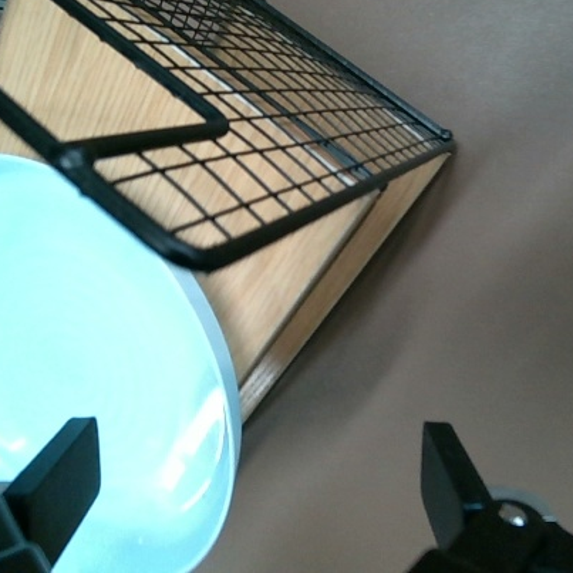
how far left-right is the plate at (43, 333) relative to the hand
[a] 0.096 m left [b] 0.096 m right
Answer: a
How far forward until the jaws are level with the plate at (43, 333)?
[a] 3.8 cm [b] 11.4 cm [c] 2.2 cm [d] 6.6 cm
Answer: d
